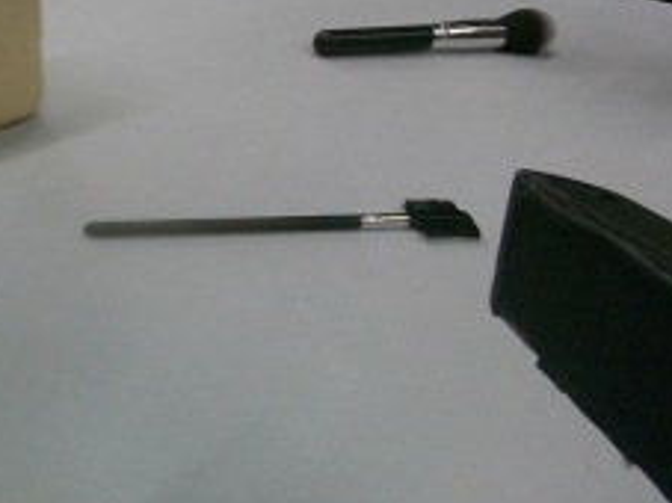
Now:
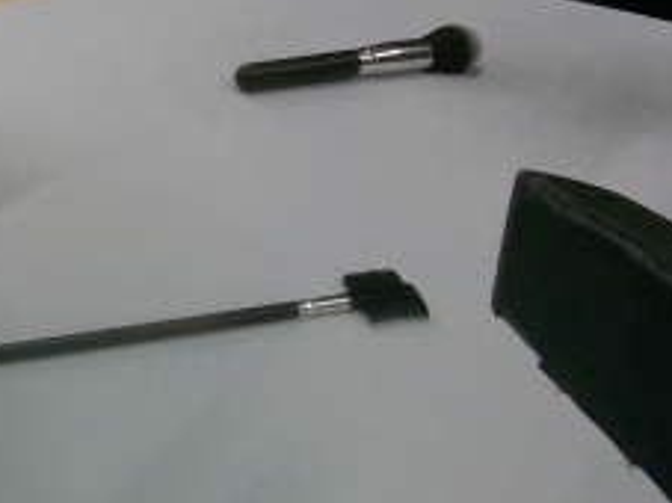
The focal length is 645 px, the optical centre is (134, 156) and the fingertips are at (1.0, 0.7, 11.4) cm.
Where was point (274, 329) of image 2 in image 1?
[338, 235]
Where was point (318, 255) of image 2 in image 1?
[380, 182]
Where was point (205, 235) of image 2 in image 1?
[279, 160]
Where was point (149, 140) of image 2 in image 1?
[231, 87]
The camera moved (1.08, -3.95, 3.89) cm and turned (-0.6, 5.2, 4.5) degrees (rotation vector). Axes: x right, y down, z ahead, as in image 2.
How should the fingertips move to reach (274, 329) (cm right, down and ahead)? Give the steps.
In image 1: (338, 235)
Lens distortion: small
Without the rotation = (338, 235) rotated by (0.6, -5.2, -4.5) degrees = (280, 213)
Disparity in y = 213 - 329 = -116 px
Pixels from centre = 213 - 156 = 57 px
Depth = (focal length * move down - pixels from centre * move ahead) / disparity = (645 * (-3.95) - 57 * 3.89) / (-116) = (-2547.75 - 221.73) / (-116) = -2769.48 / (-116) = 23.9 cm
Right of the camera = (x - centre x) * depth / focal length = (274 - 134) * 23.9 / 645 = 5.2 cm
Down from the camera = (y - centre y) * depth / focal length = (329 - 156) * 23.9 / 645 = 6.4 cm
From the fingertips = (right, down, depth) - fingertips = (5.2, 6.4, 23.9) - (1.0, 0.7, 11.4) = (4.2, 5.7, 12.5) cm
Between the fingers? no
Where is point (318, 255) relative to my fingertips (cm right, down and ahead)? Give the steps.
In image 1: (380, 182)
Lens distortion: small
Without the rotation = (380, 182) rotated by (0.6, -5.2, -4.5) degrees = (316, 158)
Disparity in y = 158 - 255 = -97 px
Pixels from centre = 158 - 156 = 2 px
Depth = (focal length * move down - pixels from centre * move ahead) / disparity = (645 * (-3.95) - 2 * 3.89) / (-97) = (-2547.75 - 7.78) / (-97) = -2555.53 / (-97) = 26.3 cm
Right of the camera = (x - centre x) * depth / focal length = (318 - 134) * 26.3 / 645 = 7.5 cm
Down from the camera = (y - centre y) * depth / focal length = (255 - 156) * 26.3 / 645 = 4.0 cm
From the fingertips = (right, down, depth) - fingertips = (7.5, 4.0, 26.3) - (1.0, 0.7, 11.4) = (6.5, 3.3, 14.9) cm
Between the fingers? no
